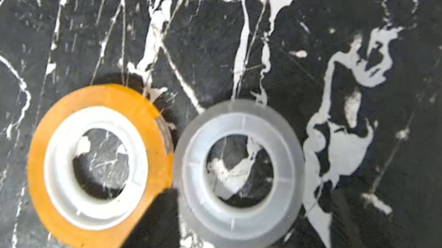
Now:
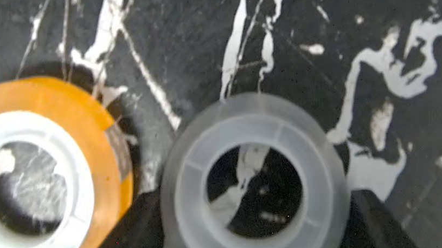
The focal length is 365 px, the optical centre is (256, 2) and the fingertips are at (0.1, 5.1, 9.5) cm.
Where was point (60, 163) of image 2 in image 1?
[124, 143]
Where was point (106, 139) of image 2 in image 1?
[155, 125]
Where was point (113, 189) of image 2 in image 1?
[160, 161]
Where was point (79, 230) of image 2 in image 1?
[137, 192]
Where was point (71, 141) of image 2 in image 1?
[131, 127]
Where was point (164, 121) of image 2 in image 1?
[193, 111]
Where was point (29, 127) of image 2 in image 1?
[102, 118]
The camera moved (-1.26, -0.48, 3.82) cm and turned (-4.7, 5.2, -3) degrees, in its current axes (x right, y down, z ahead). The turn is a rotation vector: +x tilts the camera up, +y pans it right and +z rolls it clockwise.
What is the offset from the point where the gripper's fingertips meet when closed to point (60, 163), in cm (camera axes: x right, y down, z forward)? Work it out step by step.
In image 1: (124, 143)
Lens distortion: small
With the camera's turn undone = (124, 143) rotated by (4.7, -5.2, 3) degrees = (83, 106)
Shift in y = 106 - 163 = -57 px
Pixels from centre = 106 - 2 = 104 px
Depth = (focal length · move down - pixels from centre · move ahead) / shift = (365 · (-0.48) - 104 · 3.82) / (-57) = (-175.2 - 397.28) / (-57) = -572.48 / (-57) = 10.0 cm
Right of the camera ≈ -5.4 cm
Down from the camera ≈ 4.1 cm
From the fingertips = (right, down, depth) - fingertips = (-5.4, 4.1, 10.0) - (0.1, 5.1, 9.5) = (-5.5, -1.0, 0.5) cm
Would the fingertips close on that exact spot? no
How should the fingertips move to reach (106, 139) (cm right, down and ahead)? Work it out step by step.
In image 1: (155, 125)
Lens distortion: small
With the camera's turn undone = (155, 125) rotated by (4.7, -5.2, 3) degrees = (116, 89)
Shift in y = 89 - 139 = -50 px
Pixels from centre = 89 - 2 = 87 px
Depth = (focal length · move down - pixels from centre · move ahead) / shift = (365 · (-0.48) - 87 · 3.82) / (-50) = (-175.2 - 332.34) / (-50) = -507.54 / (-50) = 10.2 cm
Right of the camera ≈ -4.2 cm
Down from the camera ≈ 3.5 cm
From the fingertips = (right, down, depth) - fingertips = (-4.2, 3.5, 10.2) - (0.1, 5.1, 9.5) = (-4.3, -1.6, 0.7) cm
Would the fingertips close on that exact spot? maybe
